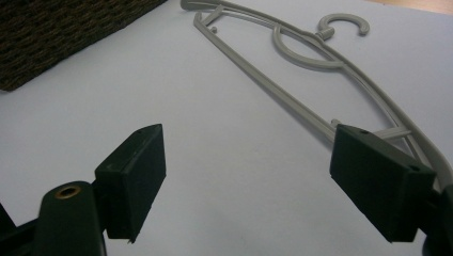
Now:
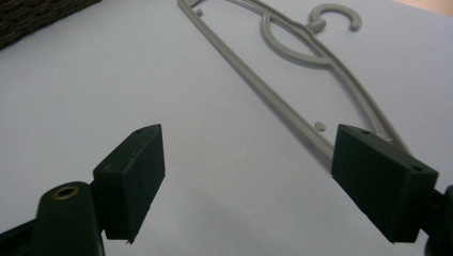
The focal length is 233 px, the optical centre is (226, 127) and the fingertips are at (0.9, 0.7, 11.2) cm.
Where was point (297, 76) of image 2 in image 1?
[310, 79]
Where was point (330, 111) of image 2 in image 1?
[345, 109]
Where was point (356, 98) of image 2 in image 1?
[370, 96]
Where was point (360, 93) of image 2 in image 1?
[374, 91]
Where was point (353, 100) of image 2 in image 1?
[367, 98]
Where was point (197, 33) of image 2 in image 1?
[212, 48]
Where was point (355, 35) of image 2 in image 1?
[364, 40]
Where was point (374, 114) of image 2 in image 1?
[390, 110]
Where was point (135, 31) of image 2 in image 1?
[156, 50]
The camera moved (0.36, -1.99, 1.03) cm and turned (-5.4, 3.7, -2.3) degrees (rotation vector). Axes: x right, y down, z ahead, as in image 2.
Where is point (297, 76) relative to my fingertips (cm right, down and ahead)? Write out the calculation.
Same point in image 1: (310, 79)
Lens distortion: small
Without the rotation = (310, 79) rotated by (5.4, -3.7, 2.3) degrees = (297, 60)
Parallax in y = 60 − 76 = -16 px
Pixels from centre = 60 − 127 = -67 px
Depth = (focal length × move down − pixels from centre × move ahead) ÷ parallax = (233 × (-1.99) − (-67) × 1.03) ÷ (-16) = (-463.67 − (-69.01)) ÷ (-16) = -394.66 ÷ (-16) = 24.7 cm
Right of the camera = (x − centre x) × depth ÷ focal length = (297 − 226) × 24.7 ÷ 233 = 7.5 cm
Down from the camera = (y − centre y) × depth ÷ focal length = (76 − 127) × 24.7 ÷ 233 = -5.4 cm
Offset = (right, down, depth) − fingertips = (7.5, -5.4, 24.7) − (0.9, 0.7, 11.2) = (6.6, -6.1, 13.5) cm
If I closed now, would that point be between the fingertips? no
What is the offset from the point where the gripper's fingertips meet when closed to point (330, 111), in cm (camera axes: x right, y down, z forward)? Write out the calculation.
Same point in image 1: (345, 109)
Lens distortion: small
Without the rotation = (345, 109) rotated by (5.4, -3.7, 2.3) degrees = (329, 92)
Parallax in y = 92 − 111 = -19 px
Pixels from centre = 92 − 127 = -35 px
Depth = (focal length × move down − pixels from centre × move ahead) ÷ parallax = (233 × (-1.99) − (-35) × 1.03) ÷ (-19) = (-463.67 − (-36.05)) ÷ (-19) = -427.62 ÷ (-19) = 22.5 cm
Right of the camera ≈ 10.2 cm
Down from the camera ≈ -1.6 cm
Offset = (right, down, depth) − fingertips = (10.2, -1.6, 22.5) − (0.9, 0.7, 11.2) = (9.3, -2.3, 11.3) cm
If I closed now, would that point be between the fingertips? no
